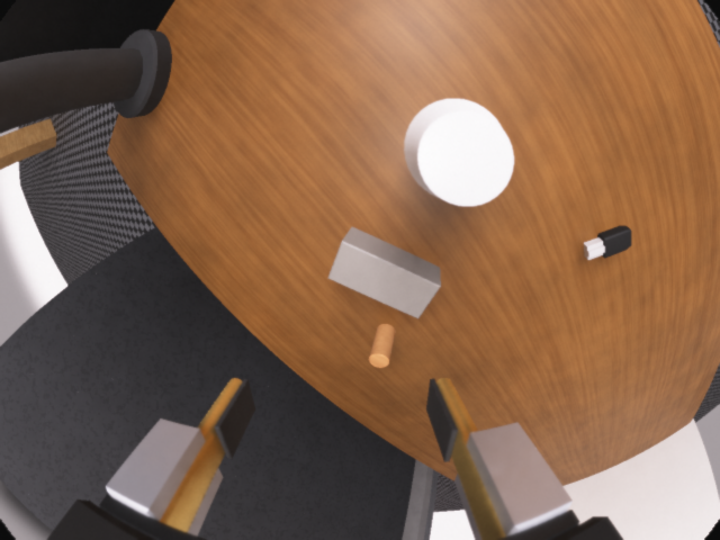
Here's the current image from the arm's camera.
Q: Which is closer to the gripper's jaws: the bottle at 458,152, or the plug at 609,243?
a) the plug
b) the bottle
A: b)
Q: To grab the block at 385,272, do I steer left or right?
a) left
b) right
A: b)
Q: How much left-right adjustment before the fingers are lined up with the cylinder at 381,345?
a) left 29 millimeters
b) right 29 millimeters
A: b)
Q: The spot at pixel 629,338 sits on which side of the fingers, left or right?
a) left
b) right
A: b)
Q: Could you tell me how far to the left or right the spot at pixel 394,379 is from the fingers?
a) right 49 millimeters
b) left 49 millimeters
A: a)
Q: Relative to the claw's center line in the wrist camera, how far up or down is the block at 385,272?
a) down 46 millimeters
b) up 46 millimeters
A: b)
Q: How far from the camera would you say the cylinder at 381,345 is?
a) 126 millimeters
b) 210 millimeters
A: b)
